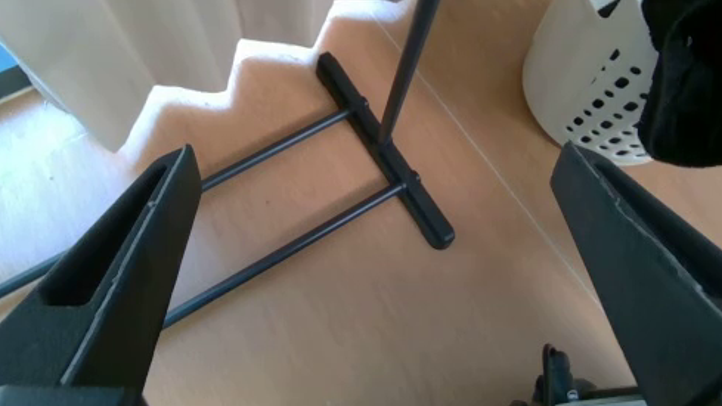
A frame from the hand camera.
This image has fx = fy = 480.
Between the point at <219, 293> and the point at <464, 2>, the one that lies farther from the camera is the point at <464, 2>.
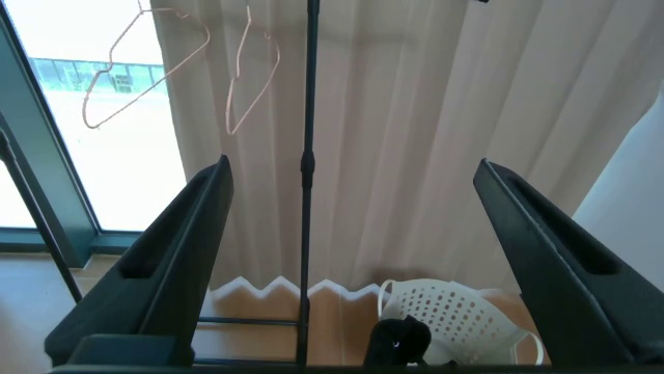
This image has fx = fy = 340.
Between the point at <105, 60> and the point at <284, 17>, the one that lies farther from the camera is the point at <105, 60>.
